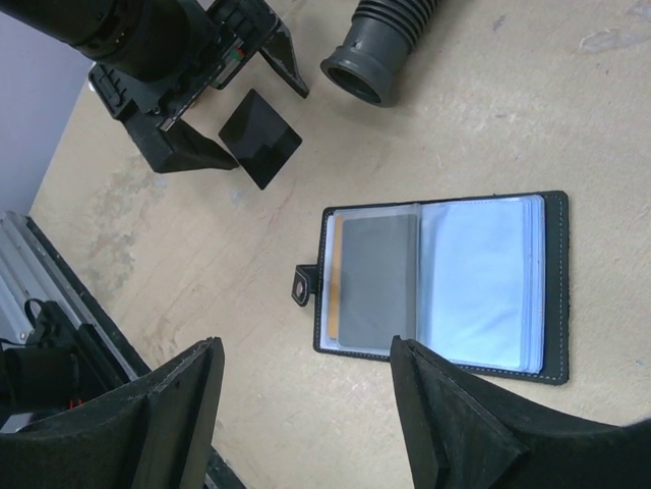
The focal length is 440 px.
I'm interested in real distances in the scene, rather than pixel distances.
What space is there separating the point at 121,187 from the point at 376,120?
303 mm

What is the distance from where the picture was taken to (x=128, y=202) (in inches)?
18.21

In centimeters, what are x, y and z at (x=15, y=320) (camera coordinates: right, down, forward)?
(-39.1, 9.5, 54.0)

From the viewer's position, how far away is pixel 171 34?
0.265m

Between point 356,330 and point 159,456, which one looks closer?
point 159,456

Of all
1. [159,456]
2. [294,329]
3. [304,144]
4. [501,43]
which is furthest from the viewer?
[304,144]

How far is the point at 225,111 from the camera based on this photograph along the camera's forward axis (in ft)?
1.331

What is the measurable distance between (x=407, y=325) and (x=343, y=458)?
4.02 inches

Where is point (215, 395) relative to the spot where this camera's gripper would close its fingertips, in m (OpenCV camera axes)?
(-0.029, 0.019, -0.011)

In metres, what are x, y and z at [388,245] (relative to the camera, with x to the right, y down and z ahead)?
(0.040, 0.000, 0.288)

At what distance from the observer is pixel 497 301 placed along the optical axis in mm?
247

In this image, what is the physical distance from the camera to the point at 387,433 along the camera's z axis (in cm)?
27.8

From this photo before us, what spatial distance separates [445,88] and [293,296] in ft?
0.589

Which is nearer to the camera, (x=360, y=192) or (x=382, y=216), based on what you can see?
(x=382, y=216)

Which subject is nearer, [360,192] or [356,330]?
[356,330]

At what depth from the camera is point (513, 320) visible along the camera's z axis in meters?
0.241

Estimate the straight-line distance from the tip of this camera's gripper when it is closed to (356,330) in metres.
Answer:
0.148

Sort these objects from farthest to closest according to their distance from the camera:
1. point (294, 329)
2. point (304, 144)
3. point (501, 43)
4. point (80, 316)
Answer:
point (80, 316) > point (304, 144) > point (294, 329) > point (501, 43)

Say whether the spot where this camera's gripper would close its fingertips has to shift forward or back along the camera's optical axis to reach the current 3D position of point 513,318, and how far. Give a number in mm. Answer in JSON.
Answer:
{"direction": "forward", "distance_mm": 94}

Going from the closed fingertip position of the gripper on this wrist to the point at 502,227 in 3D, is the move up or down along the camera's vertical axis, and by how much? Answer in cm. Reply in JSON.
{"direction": "up", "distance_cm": 3.8}

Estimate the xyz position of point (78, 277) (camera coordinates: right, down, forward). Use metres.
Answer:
(-0.280, 0.037, 0.491)

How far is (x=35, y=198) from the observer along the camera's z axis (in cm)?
62.3

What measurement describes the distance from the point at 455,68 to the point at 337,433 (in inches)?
10.05

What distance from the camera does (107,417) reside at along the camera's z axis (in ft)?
0.247

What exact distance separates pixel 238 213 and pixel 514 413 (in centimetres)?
32.2

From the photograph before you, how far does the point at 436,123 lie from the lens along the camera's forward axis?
0.967ft

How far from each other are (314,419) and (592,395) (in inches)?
6.72
